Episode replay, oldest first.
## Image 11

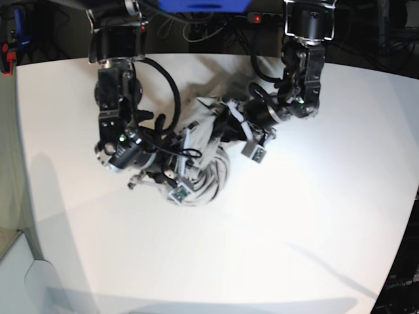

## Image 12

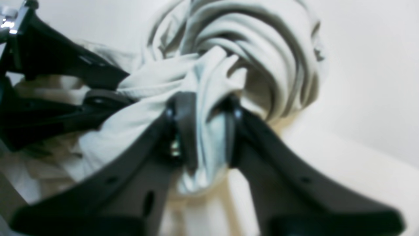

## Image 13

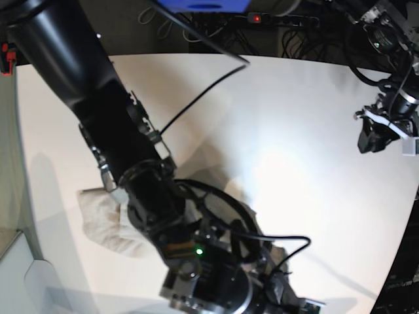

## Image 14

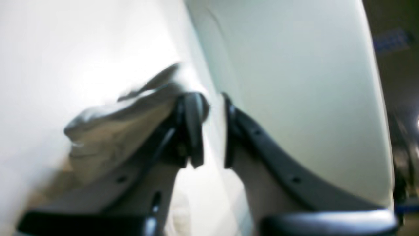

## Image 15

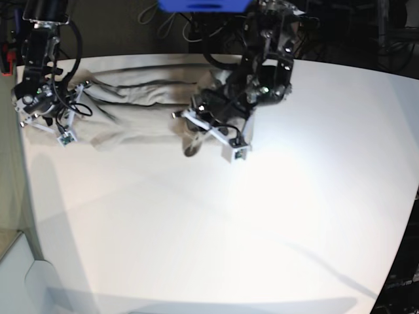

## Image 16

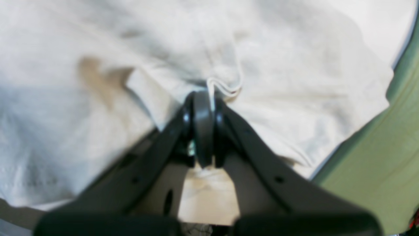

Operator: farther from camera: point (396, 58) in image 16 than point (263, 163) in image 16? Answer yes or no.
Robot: Yes
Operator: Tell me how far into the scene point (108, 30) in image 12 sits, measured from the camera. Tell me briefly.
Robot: Close to 16.8 centimetres.
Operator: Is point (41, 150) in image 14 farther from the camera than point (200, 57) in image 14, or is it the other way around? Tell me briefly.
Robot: Point (200, 57) in image 14 sits farther back.
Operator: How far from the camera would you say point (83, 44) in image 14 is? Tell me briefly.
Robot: 37.3 centimetres, roughly.
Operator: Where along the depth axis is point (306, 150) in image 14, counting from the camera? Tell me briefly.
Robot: Maybe 54.7 centimetres.
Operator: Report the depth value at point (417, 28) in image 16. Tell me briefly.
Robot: Point (417, 28) in image 16 sits about 13.5 centimetres away.
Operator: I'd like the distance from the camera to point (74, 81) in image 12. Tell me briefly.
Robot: I'd say 16.4 centimetres.
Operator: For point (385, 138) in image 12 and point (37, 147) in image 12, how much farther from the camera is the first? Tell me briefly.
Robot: About 3.7 centimetres.
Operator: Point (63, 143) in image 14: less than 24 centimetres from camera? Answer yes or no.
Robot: No
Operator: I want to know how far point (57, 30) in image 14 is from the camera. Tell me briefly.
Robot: I'd estimate 34.2 centimetres.
